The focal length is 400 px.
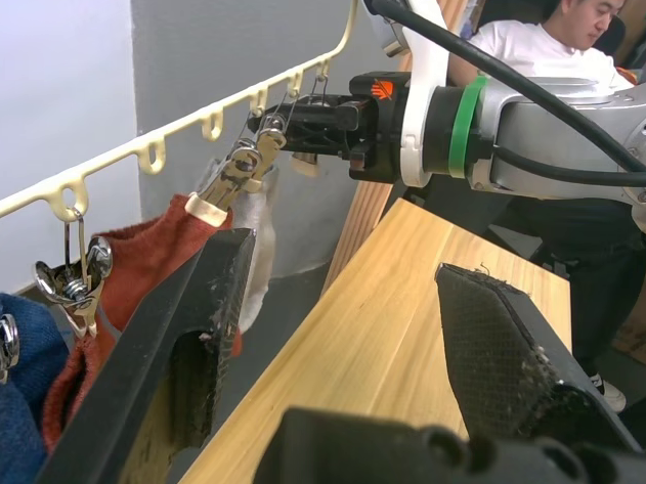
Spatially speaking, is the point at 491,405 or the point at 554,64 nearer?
the point at 491,405

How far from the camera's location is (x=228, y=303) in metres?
0.07

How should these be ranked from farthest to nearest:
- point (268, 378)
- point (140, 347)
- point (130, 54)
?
1. point (130, 54)
2. point (268, 378)
3. point (140, 347)

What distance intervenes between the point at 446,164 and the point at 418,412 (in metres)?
0.25

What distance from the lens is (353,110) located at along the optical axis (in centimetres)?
19.7

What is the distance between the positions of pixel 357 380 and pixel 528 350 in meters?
0.33

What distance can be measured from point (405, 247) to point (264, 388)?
272 mm

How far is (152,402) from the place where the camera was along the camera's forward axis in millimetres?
55

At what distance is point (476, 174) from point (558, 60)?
0.99 meters

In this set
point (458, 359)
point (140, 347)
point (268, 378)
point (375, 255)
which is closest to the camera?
point (140, 347)

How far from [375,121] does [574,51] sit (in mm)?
1038

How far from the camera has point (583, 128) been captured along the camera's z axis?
0.550 ft

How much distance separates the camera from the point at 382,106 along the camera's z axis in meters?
0.21

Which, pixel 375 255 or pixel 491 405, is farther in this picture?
pixel 375 255

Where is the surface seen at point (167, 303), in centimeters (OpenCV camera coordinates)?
(-2.7, 1.0, 6.8)

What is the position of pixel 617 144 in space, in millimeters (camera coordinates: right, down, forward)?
(127, -42, 171)

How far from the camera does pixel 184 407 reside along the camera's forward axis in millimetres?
67

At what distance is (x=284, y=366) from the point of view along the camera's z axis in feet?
1.22

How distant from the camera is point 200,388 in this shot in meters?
0.07

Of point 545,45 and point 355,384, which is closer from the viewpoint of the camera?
point 355,384

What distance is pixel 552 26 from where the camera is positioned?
965 millimetres

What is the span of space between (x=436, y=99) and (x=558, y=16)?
1.02 meters

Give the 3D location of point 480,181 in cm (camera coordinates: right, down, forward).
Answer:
(8.4, -3.2, 21.4)
